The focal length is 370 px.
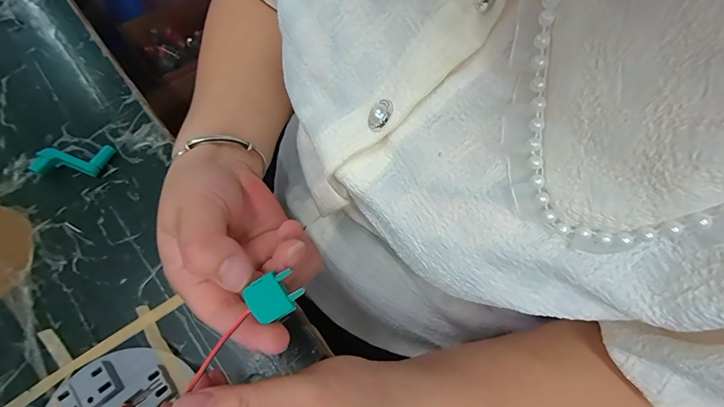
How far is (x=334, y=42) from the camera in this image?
8.36 inches

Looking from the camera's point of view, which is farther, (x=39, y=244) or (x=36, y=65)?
(x=36, y=65)

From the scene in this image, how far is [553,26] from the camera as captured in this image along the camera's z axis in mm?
142

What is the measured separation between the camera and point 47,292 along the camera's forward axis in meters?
0.272

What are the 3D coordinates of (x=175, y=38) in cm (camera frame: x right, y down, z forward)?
(-54.3, -48.1, 108.9)

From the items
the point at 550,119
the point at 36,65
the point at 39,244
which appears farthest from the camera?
the point at 36,65

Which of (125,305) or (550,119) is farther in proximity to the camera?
(125,305)

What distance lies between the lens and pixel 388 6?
0.641 ft

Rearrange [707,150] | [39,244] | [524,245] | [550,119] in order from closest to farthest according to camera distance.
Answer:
[707,150] → [550,119] → [524,245] → [39,244]

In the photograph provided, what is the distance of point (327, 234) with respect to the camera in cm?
34.7

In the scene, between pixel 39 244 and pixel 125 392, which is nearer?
pixel 125 392

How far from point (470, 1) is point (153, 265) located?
274 mm

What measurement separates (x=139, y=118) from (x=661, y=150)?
1.233 feet

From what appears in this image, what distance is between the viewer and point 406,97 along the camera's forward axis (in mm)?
190

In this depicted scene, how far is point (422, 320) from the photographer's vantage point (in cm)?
33.4

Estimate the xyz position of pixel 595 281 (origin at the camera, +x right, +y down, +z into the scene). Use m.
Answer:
(0.099, 0.033, 0.159)

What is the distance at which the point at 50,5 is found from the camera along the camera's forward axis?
0.406 metres

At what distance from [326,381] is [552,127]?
0.152m

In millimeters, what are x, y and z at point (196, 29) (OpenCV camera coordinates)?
(-491, -514, 1107)

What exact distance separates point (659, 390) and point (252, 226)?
253mm

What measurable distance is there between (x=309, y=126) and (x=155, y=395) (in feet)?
0.618

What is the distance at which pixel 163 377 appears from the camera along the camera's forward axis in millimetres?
232

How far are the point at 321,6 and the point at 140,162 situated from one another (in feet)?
0.694
